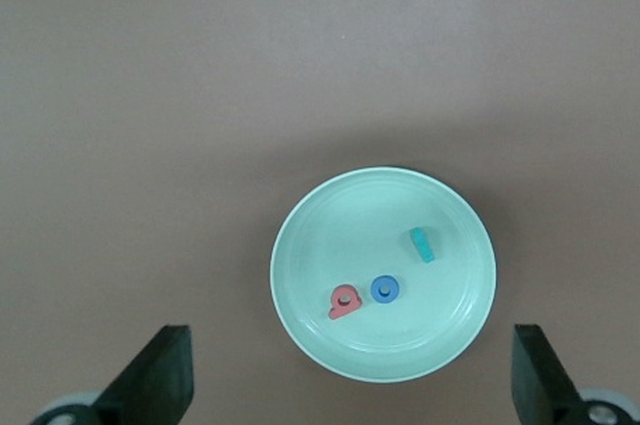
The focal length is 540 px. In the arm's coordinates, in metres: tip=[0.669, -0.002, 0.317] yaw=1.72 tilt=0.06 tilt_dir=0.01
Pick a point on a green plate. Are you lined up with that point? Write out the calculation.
Green plate: pixel (348, 231)
Spot straight below the gripper: (379, 148)
Offset right in the image ≈ -0.031 m
Offset up in the image ≈ -0.075 m
Image right, in the arm's axes = (cos(yaw), sin(yaw)) = (cos(1.72), sin(1.72)) = (-0.149, 0.989)
Image up, in the arm's axes = (-sin(yaw), cos(yaw)) = (-0.989, -0.149)
Move = offset right × image right + offset up × image up = -0.031 × (-0.149, 0.989) + (-0.075) × (-0.989, -0.149) = (0.079, -0.019) m
New position = tip + move = (0.669, -0.002) + (0.079, -0.019) = (0.748, -0.021) m
Distance to move = √(0.079² + (-0.019)²) = 0.081 m
Lined up (within 0.02 m)? 0.081 ≥ 0.02, so no
